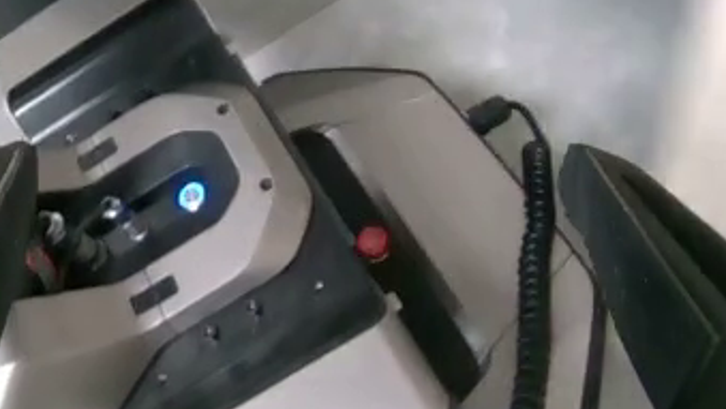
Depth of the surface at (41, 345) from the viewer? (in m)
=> 0.378 m
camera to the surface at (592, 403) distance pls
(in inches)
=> 28.9 in
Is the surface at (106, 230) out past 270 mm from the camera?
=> yes
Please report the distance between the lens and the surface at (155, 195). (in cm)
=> 47.2 cm
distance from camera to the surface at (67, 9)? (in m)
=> 0.544 m
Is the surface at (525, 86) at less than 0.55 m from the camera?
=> no
